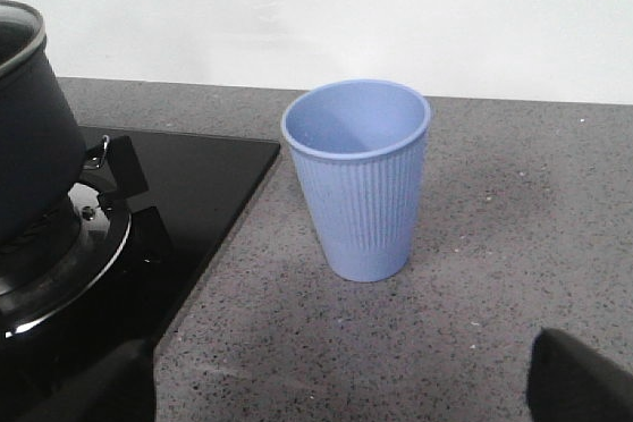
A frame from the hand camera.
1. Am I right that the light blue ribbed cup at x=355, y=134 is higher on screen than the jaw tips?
yes
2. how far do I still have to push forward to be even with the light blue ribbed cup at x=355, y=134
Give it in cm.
24.6 cm
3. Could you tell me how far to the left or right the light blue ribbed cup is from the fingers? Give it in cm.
0.9 cm to the right
